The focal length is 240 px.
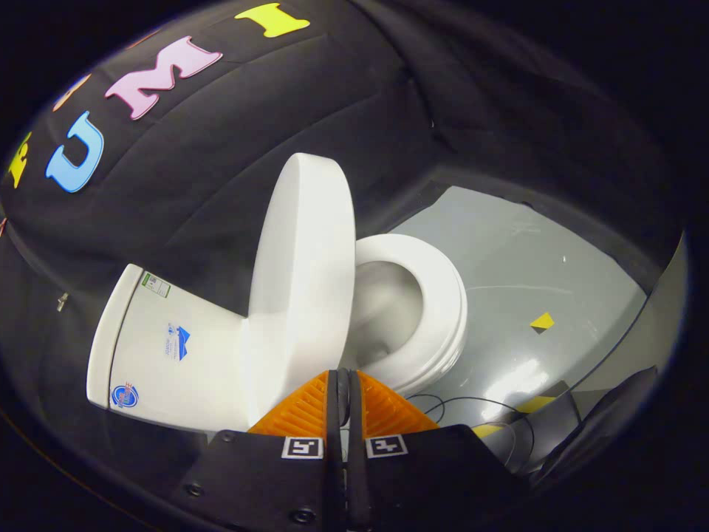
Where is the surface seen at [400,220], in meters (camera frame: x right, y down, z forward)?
(0.238, -0.267, 1.186)

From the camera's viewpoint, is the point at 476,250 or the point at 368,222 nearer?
the point at 476,250

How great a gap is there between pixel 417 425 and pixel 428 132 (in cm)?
115.5

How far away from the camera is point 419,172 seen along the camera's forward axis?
41.48 inches

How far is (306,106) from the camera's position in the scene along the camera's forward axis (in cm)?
60.1

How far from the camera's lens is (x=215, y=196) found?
687 mm

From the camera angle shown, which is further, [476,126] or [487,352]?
[476,126]

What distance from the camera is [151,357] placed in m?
0.263

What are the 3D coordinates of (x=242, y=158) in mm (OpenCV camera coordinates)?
(-360, -409, 641)

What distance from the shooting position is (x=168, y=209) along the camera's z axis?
0.616m

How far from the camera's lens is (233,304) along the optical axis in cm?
107.8

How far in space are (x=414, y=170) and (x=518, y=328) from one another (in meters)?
0.890

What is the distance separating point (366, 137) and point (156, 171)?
774 millimetres

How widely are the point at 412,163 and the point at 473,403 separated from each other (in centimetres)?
108.8

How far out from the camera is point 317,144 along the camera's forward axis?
2.393 feet

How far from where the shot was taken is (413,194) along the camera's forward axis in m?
1.149

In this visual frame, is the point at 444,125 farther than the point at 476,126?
Yes
